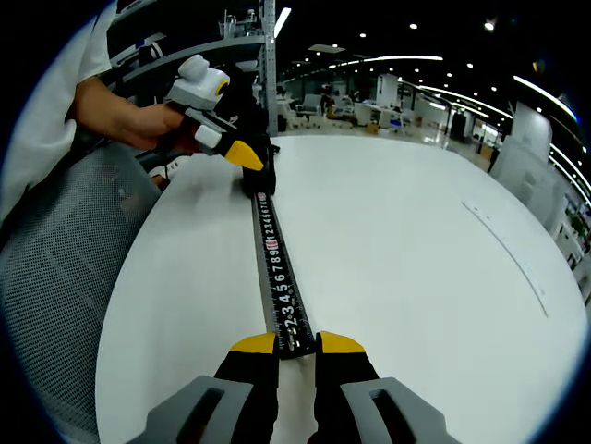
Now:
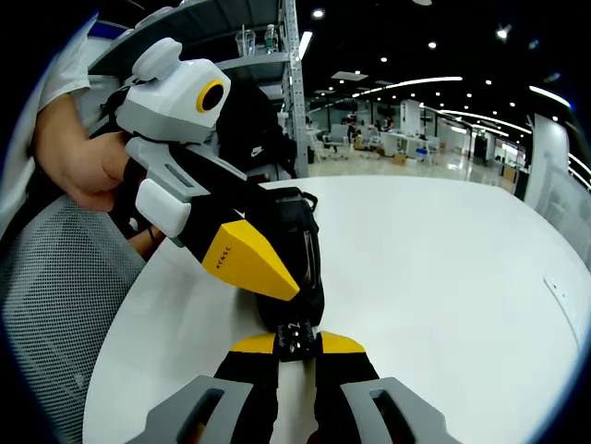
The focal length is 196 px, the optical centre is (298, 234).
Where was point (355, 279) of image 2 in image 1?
[297, 180]
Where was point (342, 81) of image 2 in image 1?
[318, 53]
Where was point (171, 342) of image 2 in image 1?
[190, 215]
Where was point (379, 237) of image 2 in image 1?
[318, 164]
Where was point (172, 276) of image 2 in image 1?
[185, 191]
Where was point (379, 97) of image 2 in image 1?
[356, 69]
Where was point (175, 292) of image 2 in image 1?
[190, 196]
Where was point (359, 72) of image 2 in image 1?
[337, 45]
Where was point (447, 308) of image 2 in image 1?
[354, 193]
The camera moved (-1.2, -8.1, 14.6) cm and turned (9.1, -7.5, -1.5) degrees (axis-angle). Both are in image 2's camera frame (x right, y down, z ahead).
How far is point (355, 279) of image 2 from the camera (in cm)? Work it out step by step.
In image 1: (297, 180)
Lens distortion: small
Without the rotation = (297, 180) rotated by (-9.1, 7.5, 1.5) degrees = (323, 212)
Disparity in y = 212 - 279 = -67 px
Pixels from centre = 212 - 234 = -22 px
Depth = (focal length · move down - pixels from centre · move ahead) / disparity = (196 · (-8.1) - (-22) · 14.6) / (-67) = (-1587.6 - (-321.2)) / (-67) = -1266.4 / (-67) = 18.9 cm
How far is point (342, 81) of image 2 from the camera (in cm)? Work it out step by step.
In image 1: (318, 53)
Lens distortion: too large to triangulate
Estimated depth ≈ 432.1 cm
